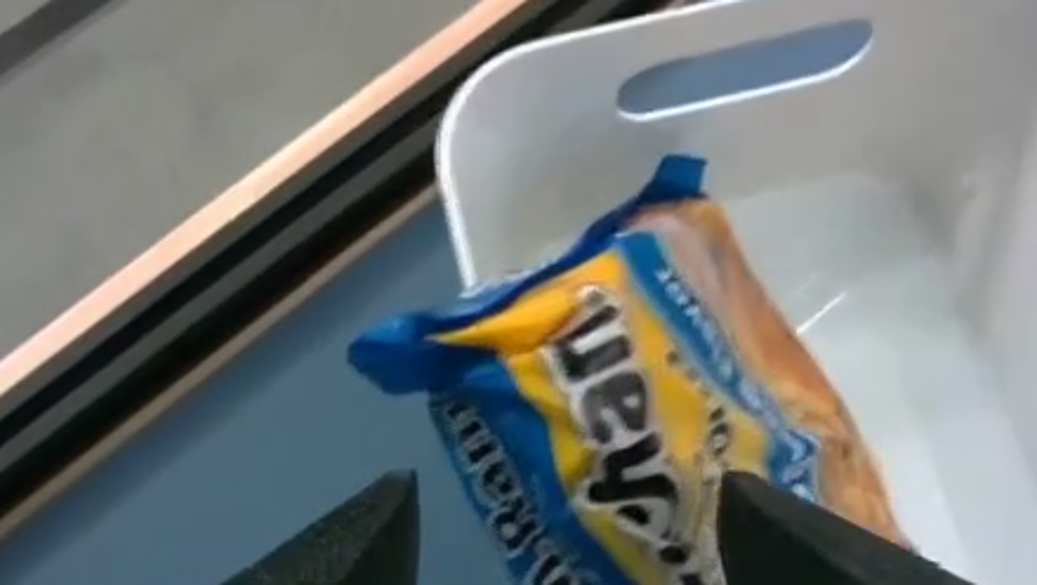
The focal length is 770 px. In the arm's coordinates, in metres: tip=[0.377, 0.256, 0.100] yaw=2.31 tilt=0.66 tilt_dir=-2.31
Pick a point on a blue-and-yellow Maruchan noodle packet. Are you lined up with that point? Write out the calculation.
Blue-and-yellow Maruchan noodle packet: pixel (670, 470)
Going straight down, the gripper lands at: (571, 510)
Error right in the picture ~ 0.015 m
Error up in the picture ~ 0.005 m
Picture right, in the arm's axes = (cos(yaw), sin(yaw)) = (cos(2.31), sin(2.31)) = (-0.674, 0.739)
Picture up, in the arm's axes = (-sin(yaw), cos(yaw)) = (-0.739, -0.674)
Move = error right * picture right + error up * picture up = 0.015 * (-0.674, 0.739) + 0.005 * (-0.739, -0.674) = (-0.014, 0.008) m
New position = tip + move = (0.377, 0.256) + (-0.014, 0.008) = (0.363, 0.264) m
Distance to move = sqrt((-0.014)**2 + 0.008**2) = 0.016 m
Lined up (within 0.02 m)? 0.016 < 0.02, so yes
